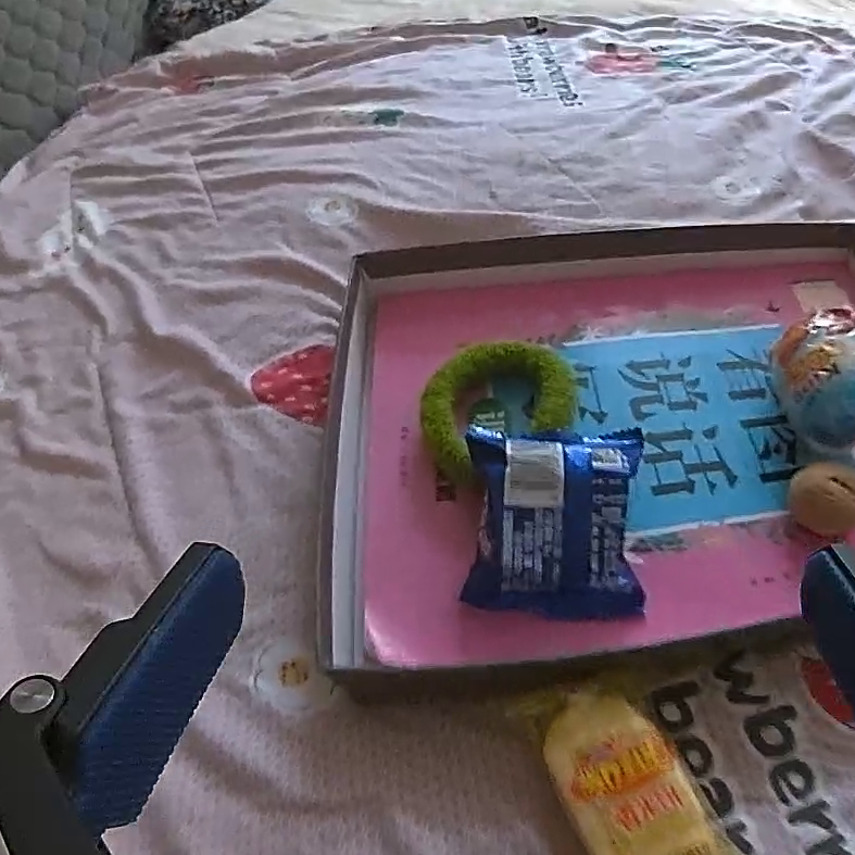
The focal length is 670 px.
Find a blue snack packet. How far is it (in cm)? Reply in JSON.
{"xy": [553, 490], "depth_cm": 24.7}
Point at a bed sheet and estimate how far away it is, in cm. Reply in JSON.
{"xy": [59, 422], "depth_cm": 30.8}
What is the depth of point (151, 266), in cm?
40.2
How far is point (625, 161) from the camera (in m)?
0.465
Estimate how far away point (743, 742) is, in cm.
20.7
